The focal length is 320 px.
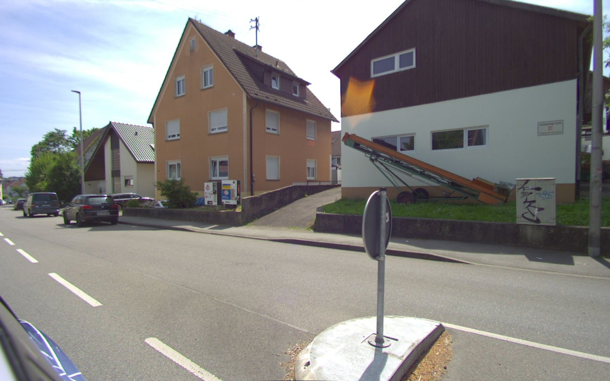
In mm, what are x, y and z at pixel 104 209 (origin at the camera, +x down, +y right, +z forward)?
(981, -10136, 16377)

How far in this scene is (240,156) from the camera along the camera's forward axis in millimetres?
18171

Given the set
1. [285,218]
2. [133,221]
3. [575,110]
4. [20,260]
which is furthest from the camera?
[133,221]

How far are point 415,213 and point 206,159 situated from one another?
576 inches

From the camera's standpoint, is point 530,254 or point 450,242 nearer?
point 530,254

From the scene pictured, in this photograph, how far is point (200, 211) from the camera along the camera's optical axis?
595 inches

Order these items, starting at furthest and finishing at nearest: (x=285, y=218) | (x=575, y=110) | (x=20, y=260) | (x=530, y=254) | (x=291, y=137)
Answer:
1. (x=291, y=137)
2. (x=285, y=218)
3. (x=575, y=110)
4. (x=20, y=260)
5. (x=530, y=254)

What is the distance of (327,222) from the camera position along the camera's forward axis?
10.4 m

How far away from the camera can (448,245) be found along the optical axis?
300 inches

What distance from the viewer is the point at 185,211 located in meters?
16.0

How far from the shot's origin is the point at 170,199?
18.6 m

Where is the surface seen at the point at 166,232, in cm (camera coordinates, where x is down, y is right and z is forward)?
(173, -553, 1312)

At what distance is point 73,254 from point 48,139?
89.2m

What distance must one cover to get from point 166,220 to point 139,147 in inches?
645

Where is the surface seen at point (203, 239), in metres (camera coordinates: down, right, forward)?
(1.65, -3.31, 10.80)

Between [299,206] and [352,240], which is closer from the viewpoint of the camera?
[352,240]

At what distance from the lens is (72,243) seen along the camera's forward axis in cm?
1032

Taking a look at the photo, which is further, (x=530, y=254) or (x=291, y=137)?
(x=291, y=137)

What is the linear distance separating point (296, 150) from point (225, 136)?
16.4ft

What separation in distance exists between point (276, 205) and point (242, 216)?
232cm

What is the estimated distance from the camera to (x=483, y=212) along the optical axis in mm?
8694

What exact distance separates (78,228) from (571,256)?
1916 cm

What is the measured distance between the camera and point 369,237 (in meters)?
9.15
